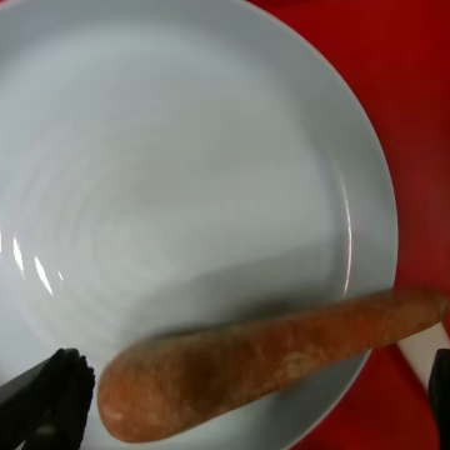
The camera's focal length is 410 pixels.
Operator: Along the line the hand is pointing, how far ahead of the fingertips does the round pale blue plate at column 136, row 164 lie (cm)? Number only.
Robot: 7.9
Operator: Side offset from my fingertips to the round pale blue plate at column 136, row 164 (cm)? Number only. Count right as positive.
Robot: -4.7
